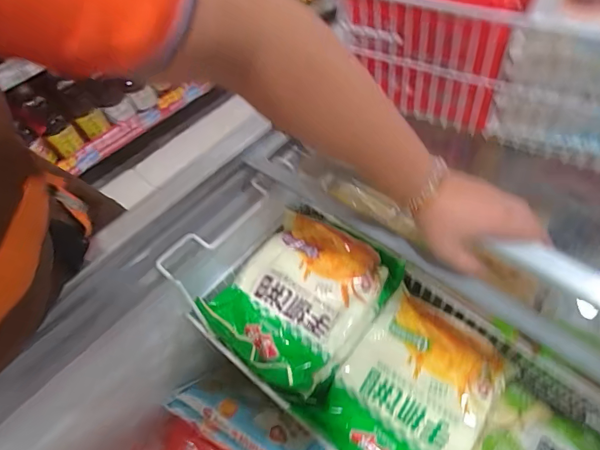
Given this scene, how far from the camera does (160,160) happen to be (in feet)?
5.752

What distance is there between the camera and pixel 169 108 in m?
1.604

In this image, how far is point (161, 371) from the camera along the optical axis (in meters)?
0.672

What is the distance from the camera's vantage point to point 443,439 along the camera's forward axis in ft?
1.593

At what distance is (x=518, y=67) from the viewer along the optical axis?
43.7 centimetres

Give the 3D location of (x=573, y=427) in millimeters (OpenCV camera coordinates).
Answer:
(395, 293, 505)

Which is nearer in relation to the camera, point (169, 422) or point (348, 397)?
point (348, 397)

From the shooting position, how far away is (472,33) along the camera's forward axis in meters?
0.440

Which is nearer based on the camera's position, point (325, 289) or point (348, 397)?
point (348, 397)

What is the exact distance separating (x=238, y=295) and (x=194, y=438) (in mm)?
293

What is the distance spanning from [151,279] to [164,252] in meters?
0.039

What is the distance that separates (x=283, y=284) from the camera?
61.6cm

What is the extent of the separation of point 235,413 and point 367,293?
313 mm

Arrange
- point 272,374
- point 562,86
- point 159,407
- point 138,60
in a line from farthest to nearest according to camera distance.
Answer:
point 159,407
point 272,374
point 562,86
point 138,60

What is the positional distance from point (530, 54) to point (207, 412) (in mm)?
708

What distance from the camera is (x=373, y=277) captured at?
1.952ft

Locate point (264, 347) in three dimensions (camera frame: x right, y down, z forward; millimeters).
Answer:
(-48, 176, 558)

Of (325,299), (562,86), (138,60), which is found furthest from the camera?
(325,299)

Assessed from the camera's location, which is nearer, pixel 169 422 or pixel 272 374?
pixel 272 374

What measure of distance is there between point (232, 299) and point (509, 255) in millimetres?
411

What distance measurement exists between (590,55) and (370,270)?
1.236 ft

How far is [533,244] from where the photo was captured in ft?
1.199

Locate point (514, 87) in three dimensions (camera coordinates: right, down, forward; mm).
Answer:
(253, -159, 450)
